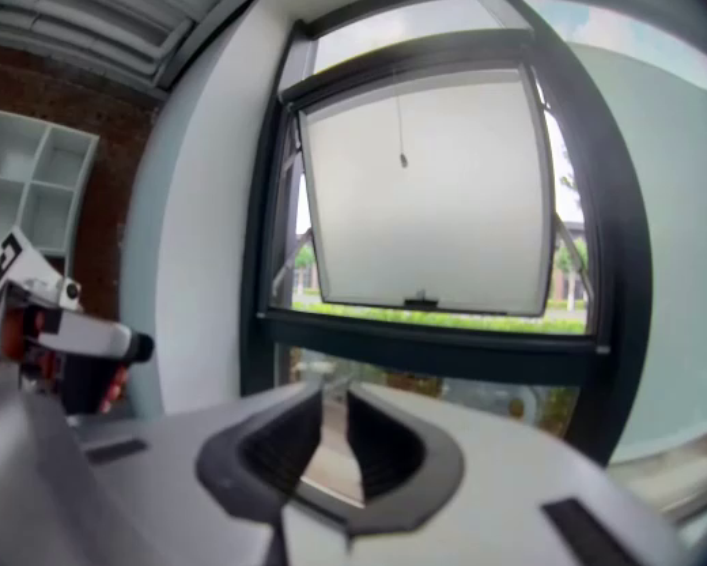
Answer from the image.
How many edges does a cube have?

A cube has twelve edges.

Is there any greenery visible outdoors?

Yes, there are green plants outside.

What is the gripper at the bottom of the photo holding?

Nothing that can be seen.

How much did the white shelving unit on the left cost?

Can't tell from the photo.

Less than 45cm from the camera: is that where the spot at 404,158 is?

no

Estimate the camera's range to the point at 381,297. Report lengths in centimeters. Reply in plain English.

The camera depth at the point at 381,297 is 76.8cm.

